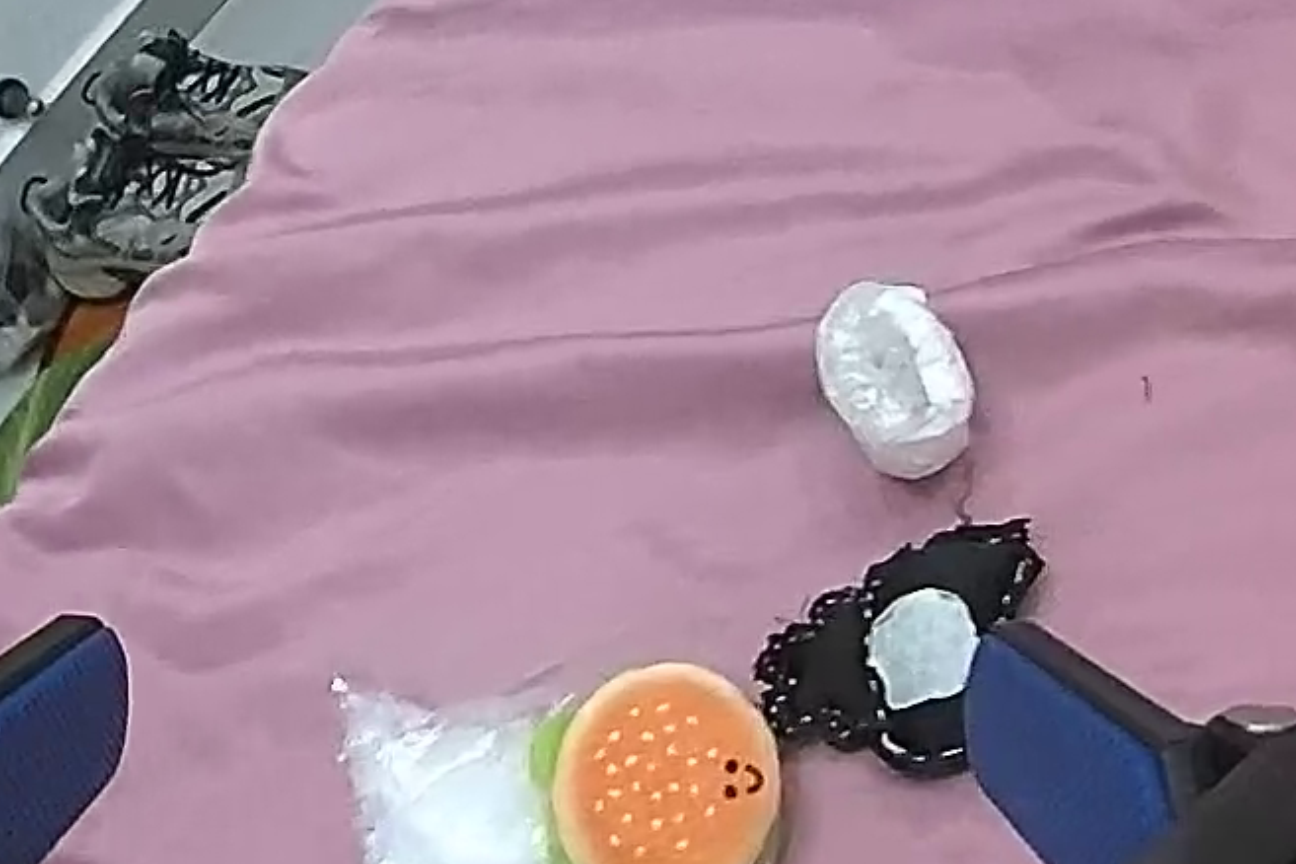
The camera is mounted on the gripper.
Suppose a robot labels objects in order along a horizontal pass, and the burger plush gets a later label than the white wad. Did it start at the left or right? right
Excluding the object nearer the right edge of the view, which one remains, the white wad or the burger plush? the burger plush
